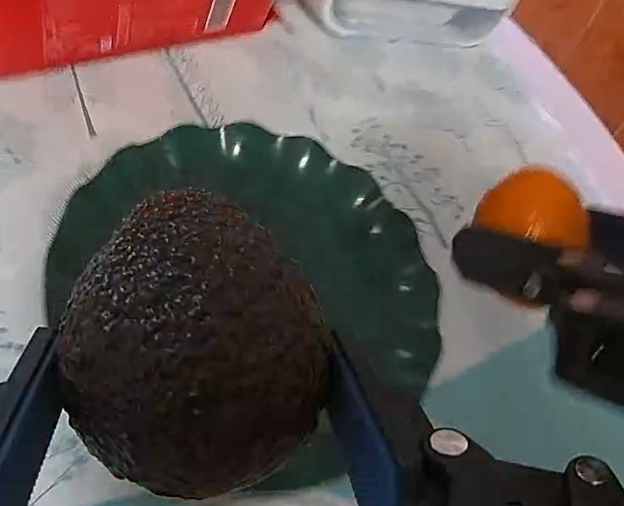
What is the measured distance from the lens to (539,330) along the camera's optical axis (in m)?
0.391

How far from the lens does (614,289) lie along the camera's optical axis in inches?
4.09

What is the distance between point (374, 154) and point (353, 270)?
12.2 cm

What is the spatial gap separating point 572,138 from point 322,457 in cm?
47.6

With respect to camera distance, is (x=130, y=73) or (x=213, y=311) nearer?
(x=213, y=311)

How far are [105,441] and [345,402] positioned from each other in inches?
1.89

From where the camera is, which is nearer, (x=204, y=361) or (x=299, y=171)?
(x=204, y=361)

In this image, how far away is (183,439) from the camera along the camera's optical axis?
9.3cm

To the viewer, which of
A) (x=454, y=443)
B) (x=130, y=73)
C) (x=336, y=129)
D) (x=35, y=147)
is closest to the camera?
(x=454, y=443)

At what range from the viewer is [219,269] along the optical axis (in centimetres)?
10.0

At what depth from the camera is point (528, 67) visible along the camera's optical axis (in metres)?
0.600

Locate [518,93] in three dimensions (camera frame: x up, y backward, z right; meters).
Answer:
(0.175, -0.555, 0.249)

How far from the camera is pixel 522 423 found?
345 mm

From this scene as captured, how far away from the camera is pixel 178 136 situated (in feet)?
1.093

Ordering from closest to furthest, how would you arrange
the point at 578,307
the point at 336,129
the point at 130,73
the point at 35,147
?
the point at 578,307, the point at 35,147, the point at 130,73, the point at 336,129

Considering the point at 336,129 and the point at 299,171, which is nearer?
the point at 299,171

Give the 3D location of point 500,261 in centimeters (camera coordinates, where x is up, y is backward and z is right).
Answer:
(-0.3, -14.9, 5.7)

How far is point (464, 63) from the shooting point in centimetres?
54.6

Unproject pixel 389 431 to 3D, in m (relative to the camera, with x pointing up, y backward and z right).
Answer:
(-0.030, -0.083, 0.014)

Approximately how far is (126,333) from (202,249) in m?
0.023

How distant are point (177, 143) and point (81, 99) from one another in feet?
0.325

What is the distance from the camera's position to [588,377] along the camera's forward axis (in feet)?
0.311

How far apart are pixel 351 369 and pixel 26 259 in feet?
0.840
